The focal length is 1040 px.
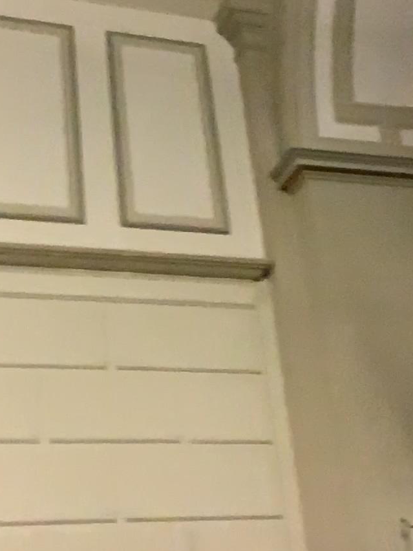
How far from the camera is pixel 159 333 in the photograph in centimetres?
495

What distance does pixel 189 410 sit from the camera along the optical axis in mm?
4827

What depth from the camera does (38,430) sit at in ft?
14.9

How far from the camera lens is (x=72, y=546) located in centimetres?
437
